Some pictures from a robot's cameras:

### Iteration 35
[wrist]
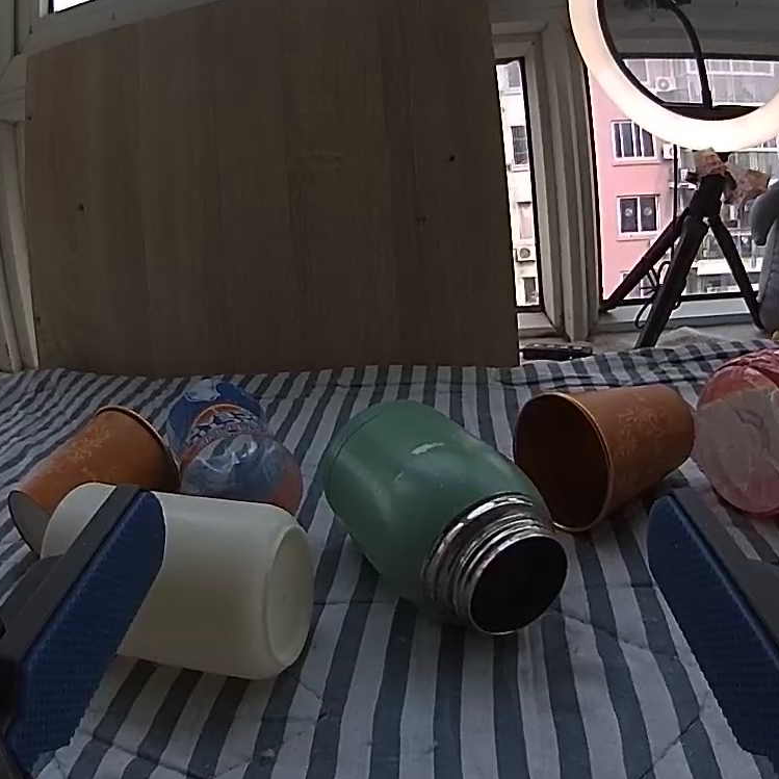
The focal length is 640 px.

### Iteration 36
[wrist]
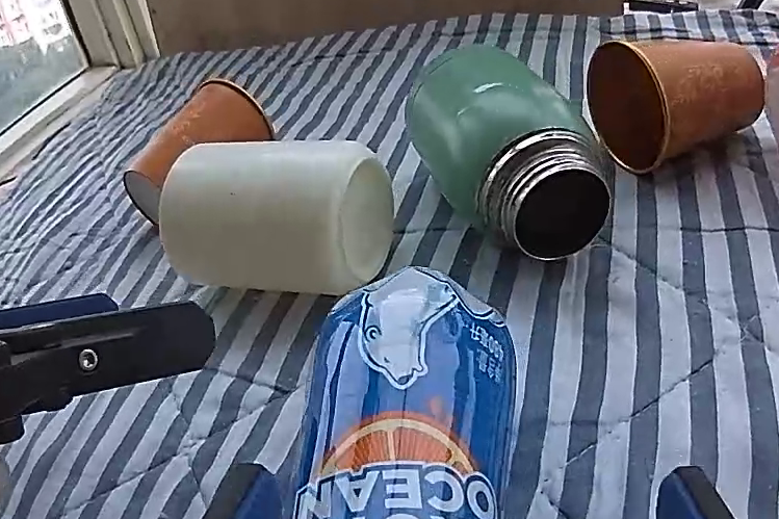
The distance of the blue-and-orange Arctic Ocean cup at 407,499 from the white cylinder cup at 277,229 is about 0.176 m.

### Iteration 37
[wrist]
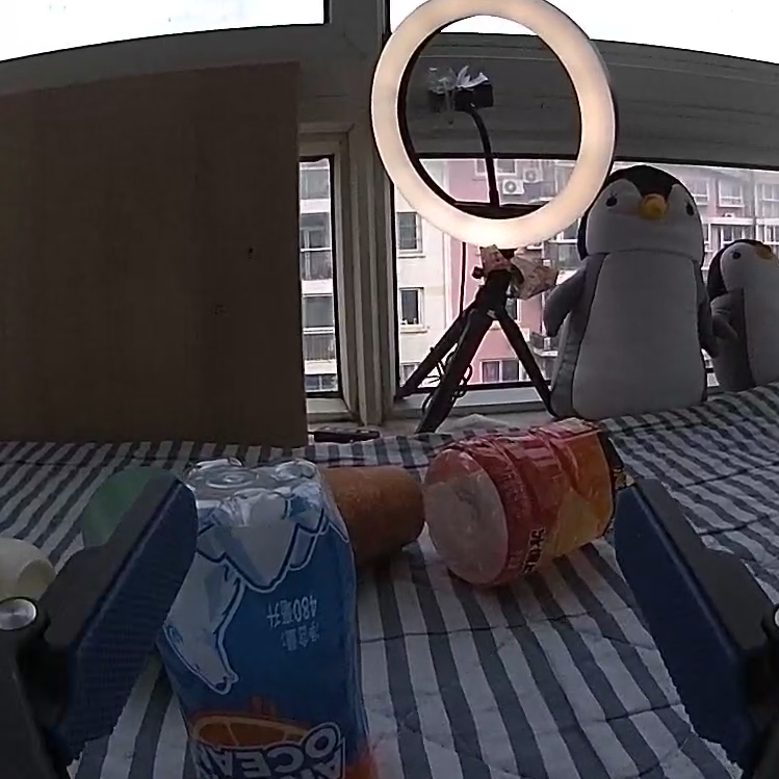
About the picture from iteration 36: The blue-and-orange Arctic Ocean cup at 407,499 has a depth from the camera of 0.122 m.
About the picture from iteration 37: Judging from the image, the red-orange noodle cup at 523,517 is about 0.120 m long.
